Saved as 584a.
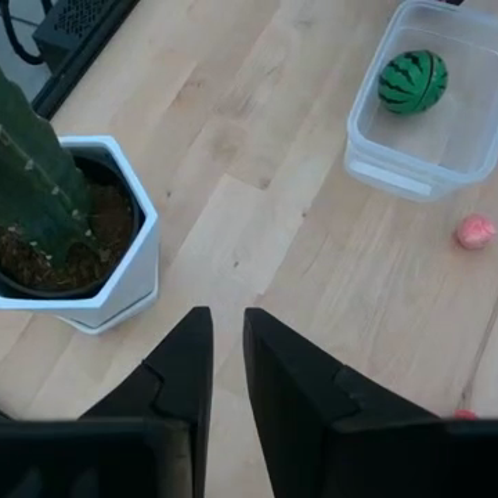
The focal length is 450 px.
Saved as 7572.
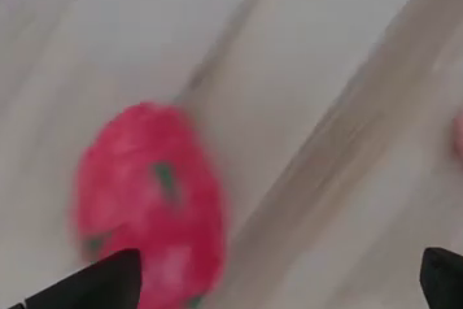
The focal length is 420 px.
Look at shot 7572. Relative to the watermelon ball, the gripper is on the right.
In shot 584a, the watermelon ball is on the right.
